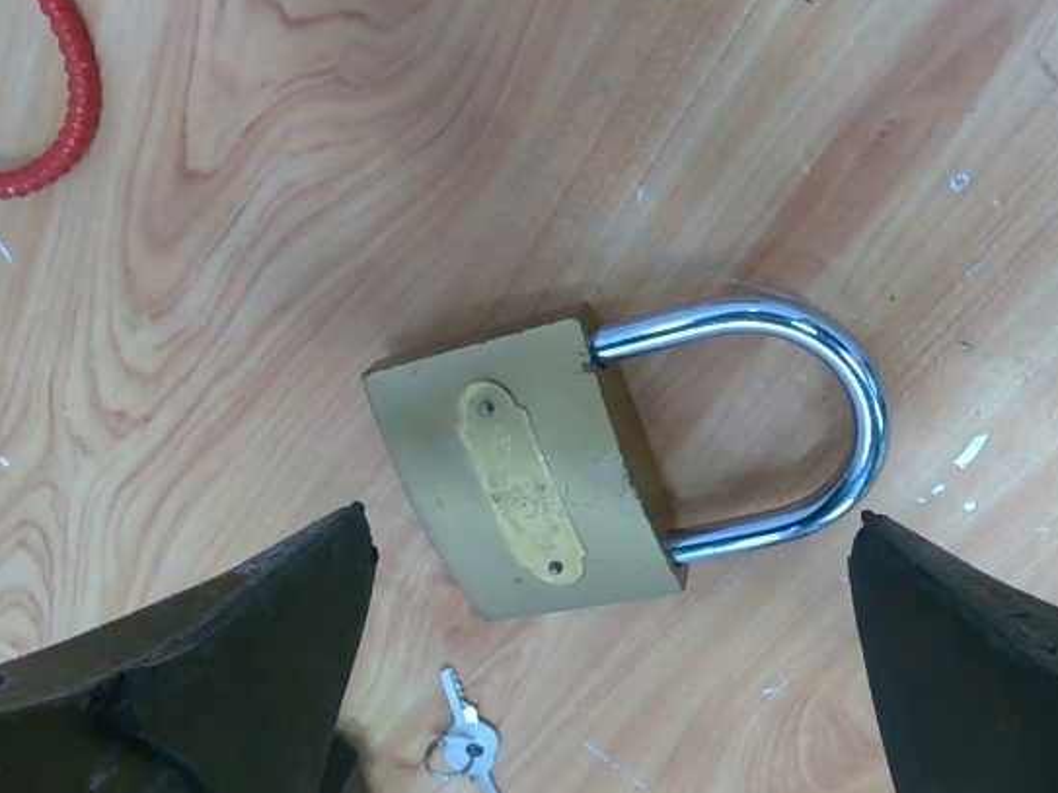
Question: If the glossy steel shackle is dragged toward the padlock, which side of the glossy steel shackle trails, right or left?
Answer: right

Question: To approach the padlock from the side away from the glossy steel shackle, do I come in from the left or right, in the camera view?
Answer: left

